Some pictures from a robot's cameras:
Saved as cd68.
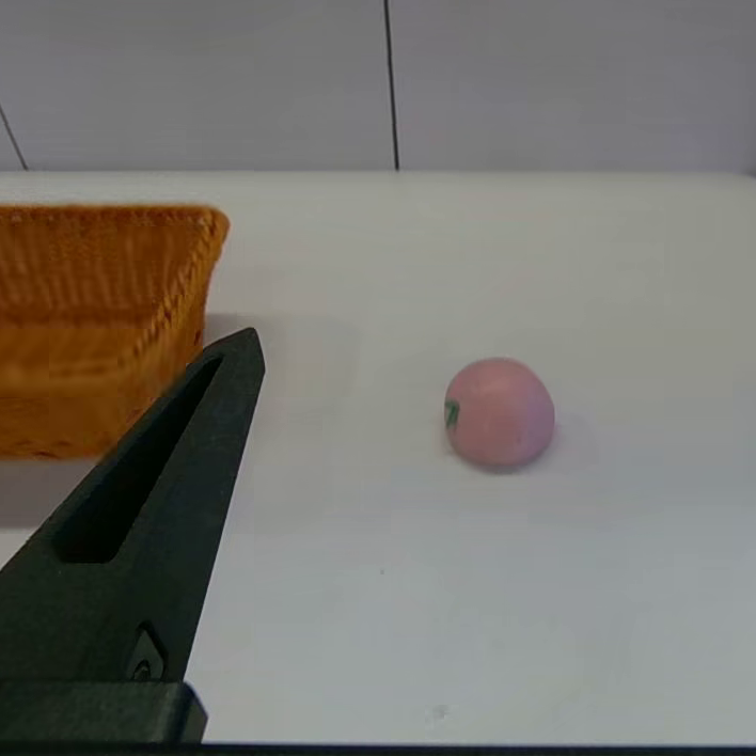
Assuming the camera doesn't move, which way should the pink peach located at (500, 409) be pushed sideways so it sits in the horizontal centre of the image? Left
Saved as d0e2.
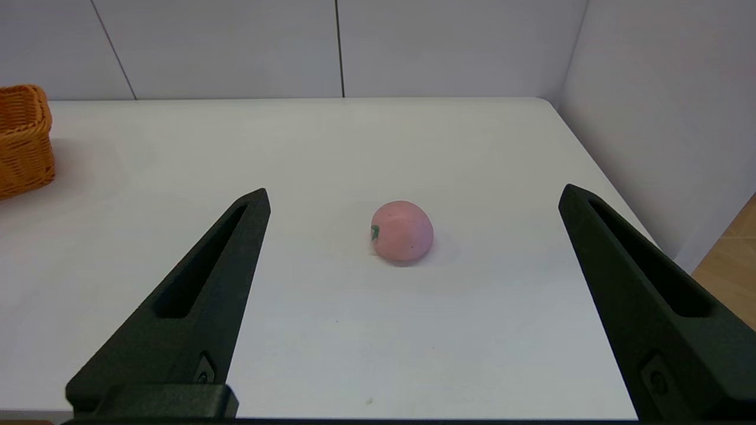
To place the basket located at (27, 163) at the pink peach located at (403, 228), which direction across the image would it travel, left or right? Right
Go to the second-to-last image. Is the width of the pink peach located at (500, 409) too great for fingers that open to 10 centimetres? No
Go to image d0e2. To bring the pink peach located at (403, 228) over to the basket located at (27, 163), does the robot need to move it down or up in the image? Up
